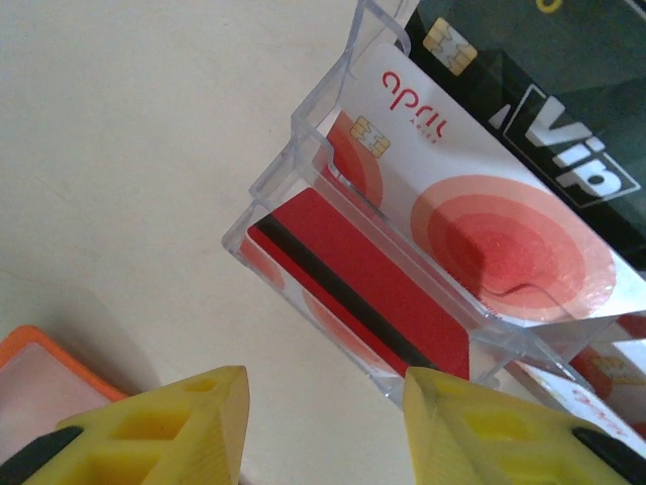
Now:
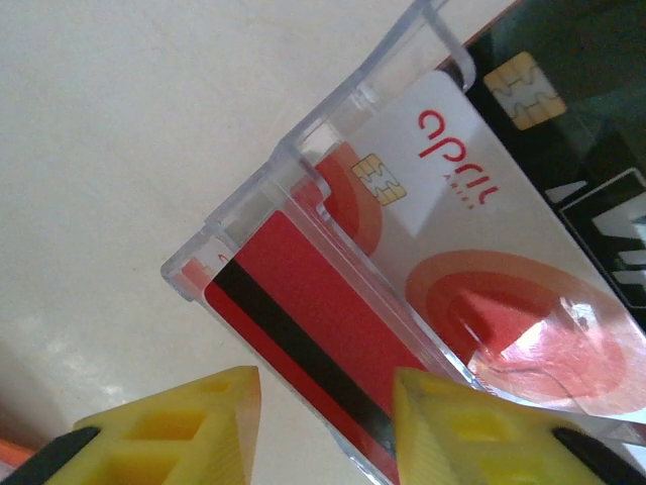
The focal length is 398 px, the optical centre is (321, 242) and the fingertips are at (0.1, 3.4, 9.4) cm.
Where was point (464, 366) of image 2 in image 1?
[473, 297]
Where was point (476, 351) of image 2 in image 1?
[477, 278]
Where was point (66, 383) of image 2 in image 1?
[157, 349]
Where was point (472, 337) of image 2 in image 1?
[470, 265]
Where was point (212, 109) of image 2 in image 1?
[256, 118]
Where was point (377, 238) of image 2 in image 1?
[380, 188]
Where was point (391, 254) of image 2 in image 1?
[393, 199]
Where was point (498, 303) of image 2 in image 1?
[479, 225]
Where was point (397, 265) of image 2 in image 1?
[400, 208]
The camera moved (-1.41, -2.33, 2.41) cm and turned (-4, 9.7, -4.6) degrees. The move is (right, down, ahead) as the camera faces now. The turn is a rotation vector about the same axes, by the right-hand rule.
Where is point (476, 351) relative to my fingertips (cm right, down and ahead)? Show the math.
Same point in image 1: (477, 278)
Lens distortion: small
Without the rotation = (477, 278) rotated by (4, -9.7, 4.6) degrees = (401, 258)
Disparity in y = 258 - 351 = -93 px
Pixels from centre = 258 - 242 = 16 px
Depth = (focal length * move down - pixels from centre * move ahead) / disparity = (398 * (-2.33) - 16 * 2.41) / (-93) = (-927.34 - 38.56) / (-93) = -965.9 / (-93) = 10.4 cm
Right of the camera = (x - centre x) * depth / focal length = (476 - 321) * 10.4 / 398 = 4.1 cm
Down from the camera = (y - centre y) * depth / focal length = (351 - 242) * 10.4 / 398 = 2.8 cm
Offset = (right, down, depth) - fingertips = (4.1, 2.8, 10.4) - (0.1, 3.4, 9.4) = (4.0, -0.6, 1.0) cm
Between the fingers? maybe
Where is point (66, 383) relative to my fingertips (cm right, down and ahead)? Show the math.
Same point in image 1: (157, 349)
Lens distortion: small
Without the rotation = (157, 349) rotated by (4, -9.7, 4.6) degrees = (67, 311)
Disparity in y = 311 - 383 = -72 px
Pixels from centre = 311 - 242 = 69 px
Depth = (focal length * move down - pixels from centre * move ahead) / disparity = (398 * (-2.33) - 69 * 2.41) / (-72) = (-927.34 - 166.29) / (-72) = -1093.63 / (-72) = 15.2 cm
Right of the camera = (x - centre x) * depth / focal length = (66 - 321) * 15.2 / 398 = -9.7 cm
Down from the camera = (y - centre y) * depth / focal length = (383 - 242) * 15.2 / 398 = 5.4 cm
Offset = (right, down, depth) - fingertips = (-9.7, 5.4, 15.2) - (0.1, 3.4, 9.4) = (-9.8, 2.0, 5.8) cm
Between the fingers? no
